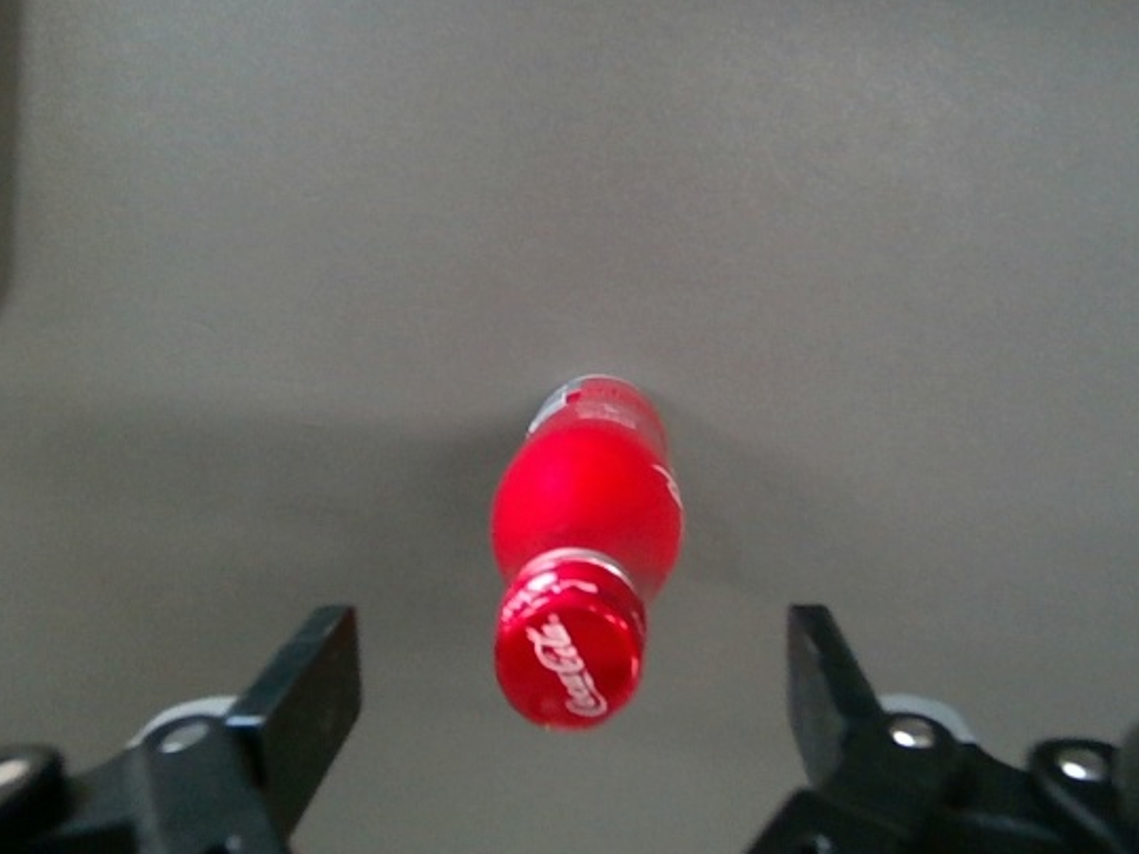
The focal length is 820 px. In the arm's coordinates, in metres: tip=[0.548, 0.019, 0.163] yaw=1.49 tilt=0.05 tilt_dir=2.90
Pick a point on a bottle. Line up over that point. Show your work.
Bottle: pixel (588, 510)
Where the gripper would land: (563, 627)
Error right in the image ≈ 0.005 m
Error up in the image ≈ 0.016 m
Image right, in the arm's axes = (cos(yaw), sin(yaw)) = (cos(1.49), sin(1.49)) = (0.081, 0.997)
Image up, in the arm's axes = (-sin(yaw), cos(yaw)) = (-0.997, 0.081)
Move = error right × image right + error up × image up = 0.005 × (0.081, 0.997) + 0.016 × (-0.997, 0.081) = (-0.016, 0.006) m
Goal = tip + move = (0.548, 0.019) + (-0.016, 0.006) = (0.532, 0.025) m
Distance to move = √((-0.016)² + 0.006²) = 0.017 m
Already lined up (within 0.02 m)? 0.017 < 0.02, so yes
